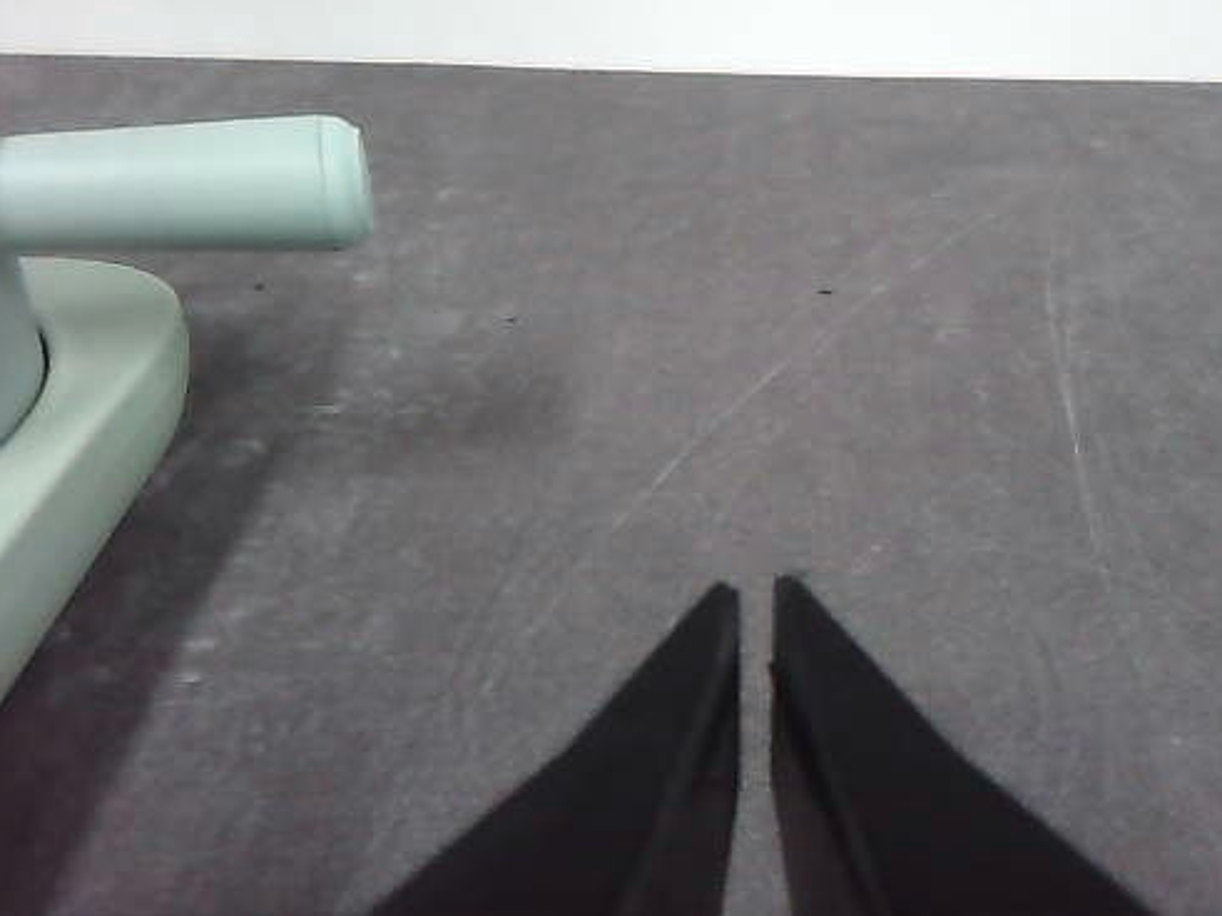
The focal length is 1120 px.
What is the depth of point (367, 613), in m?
0.298
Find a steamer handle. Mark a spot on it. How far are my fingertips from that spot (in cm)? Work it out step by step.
Where the fingertips would meet: at (760, 618), depth ≈ 12.3 cm
Steamer handle: at (172, 182), depth ≈ 25.3 cm
Ahead = object depth − fingertip depth = 25.3 − 12.3 = 13.0 cm
Right of the fingertips ≈ -13.1 cm
Down from the fingertips ≈ -6.7 cm
Straight-line distance = √(ahead² + right² + down²) = √(13.0² + (-13.1)² + (-6.7)²) = 19.6 cm
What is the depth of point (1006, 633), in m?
0.304
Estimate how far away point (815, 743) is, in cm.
8.9
